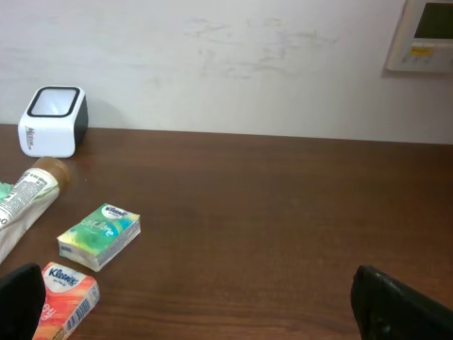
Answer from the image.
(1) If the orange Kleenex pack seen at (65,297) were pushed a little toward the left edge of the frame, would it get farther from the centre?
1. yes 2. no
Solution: 1
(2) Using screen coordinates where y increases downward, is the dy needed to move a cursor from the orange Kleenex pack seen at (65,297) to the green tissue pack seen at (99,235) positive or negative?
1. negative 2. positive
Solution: 1
